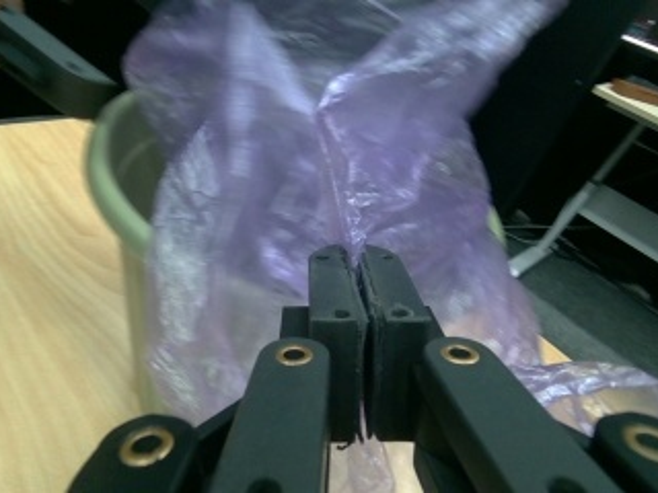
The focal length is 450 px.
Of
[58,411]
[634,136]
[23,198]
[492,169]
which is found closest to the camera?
[58,411]

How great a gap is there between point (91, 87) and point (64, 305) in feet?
0.857

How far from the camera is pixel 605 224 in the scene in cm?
180.3

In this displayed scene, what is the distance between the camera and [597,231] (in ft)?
6.536

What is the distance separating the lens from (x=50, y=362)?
1.025 ft

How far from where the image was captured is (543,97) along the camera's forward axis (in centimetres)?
162.1

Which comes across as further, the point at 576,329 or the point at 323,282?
the point at 576,329

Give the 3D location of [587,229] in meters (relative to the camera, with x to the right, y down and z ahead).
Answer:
(1.135, -0.077, 2.005)

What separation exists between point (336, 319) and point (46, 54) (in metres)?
0.139

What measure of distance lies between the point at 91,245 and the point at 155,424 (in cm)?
40.3

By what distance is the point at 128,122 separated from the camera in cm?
22.7

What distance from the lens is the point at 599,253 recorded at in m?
2.016

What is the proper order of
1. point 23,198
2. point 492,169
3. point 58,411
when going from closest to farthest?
point 58,411 < point 23,198 < point 492,169

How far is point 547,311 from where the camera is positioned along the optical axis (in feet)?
5.553

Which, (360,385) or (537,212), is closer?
(360,385)

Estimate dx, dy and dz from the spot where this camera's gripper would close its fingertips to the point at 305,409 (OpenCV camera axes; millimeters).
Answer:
(-7, 14, -55)

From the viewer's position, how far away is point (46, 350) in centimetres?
31.8

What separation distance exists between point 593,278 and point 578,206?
372 millimetres

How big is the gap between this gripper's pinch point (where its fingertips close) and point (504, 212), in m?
1.849

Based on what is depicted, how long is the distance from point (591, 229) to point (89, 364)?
2.147 m

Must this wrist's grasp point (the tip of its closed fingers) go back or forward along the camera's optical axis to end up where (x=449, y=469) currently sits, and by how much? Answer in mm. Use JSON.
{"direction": "back", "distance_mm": 45}

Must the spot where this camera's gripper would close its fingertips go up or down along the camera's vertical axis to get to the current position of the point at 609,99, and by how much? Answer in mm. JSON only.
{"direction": "up", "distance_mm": 434}

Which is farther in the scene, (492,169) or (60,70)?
(492,169)

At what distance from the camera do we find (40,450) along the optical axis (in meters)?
0.269

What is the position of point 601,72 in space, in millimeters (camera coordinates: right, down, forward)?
(875, -560, 1463)

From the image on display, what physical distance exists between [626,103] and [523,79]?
0.491 m

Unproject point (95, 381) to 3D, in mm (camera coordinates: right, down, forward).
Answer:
(-167, 97, 313)
